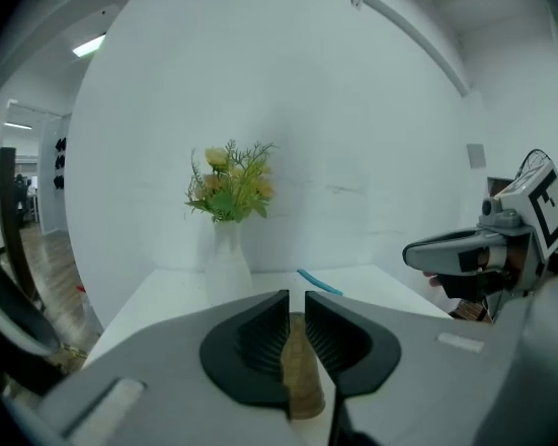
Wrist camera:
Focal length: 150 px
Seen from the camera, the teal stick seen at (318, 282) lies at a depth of 0.412 meters.
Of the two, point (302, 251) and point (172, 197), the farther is point (302, 251).
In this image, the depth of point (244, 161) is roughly 0.244 meters.
